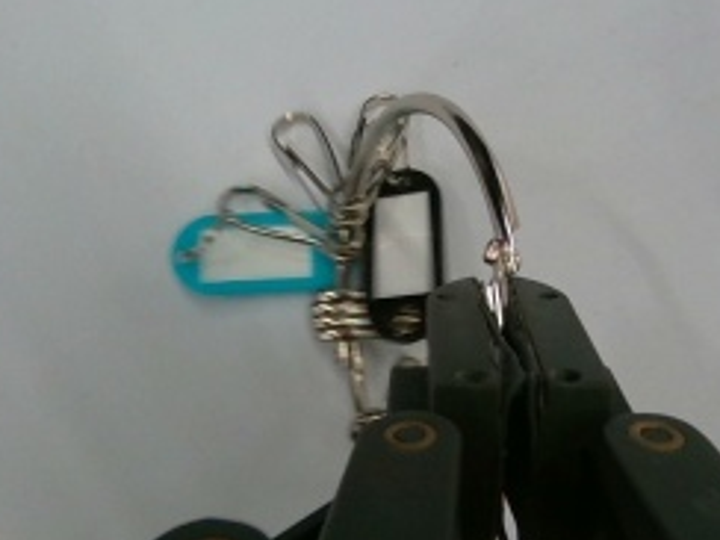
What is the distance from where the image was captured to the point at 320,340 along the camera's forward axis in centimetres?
17.5

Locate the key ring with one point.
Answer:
[441,163]

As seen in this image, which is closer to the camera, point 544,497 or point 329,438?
point 544,497

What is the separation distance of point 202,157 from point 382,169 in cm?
5.0

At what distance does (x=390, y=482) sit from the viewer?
6.4 cm

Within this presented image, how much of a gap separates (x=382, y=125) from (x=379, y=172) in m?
0.01

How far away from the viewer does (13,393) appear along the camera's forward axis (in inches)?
7.19

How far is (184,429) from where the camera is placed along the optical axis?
0.18 meters

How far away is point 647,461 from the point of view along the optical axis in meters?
0.06

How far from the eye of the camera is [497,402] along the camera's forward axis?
7.9 cm

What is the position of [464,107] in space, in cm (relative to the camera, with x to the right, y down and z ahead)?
(2.9, -4.5, 17.7)

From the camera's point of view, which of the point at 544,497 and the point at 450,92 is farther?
the point at 450,92

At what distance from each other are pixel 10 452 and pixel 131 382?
3.7cm

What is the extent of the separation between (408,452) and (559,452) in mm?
20

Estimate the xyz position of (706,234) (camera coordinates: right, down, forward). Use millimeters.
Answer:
(95, -10, 167)

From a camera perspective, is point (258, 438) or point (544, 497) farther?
point (258, 438)

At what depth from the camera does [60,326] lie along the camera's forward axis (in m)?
0.18

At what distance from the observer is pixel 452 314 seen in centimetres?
10.5
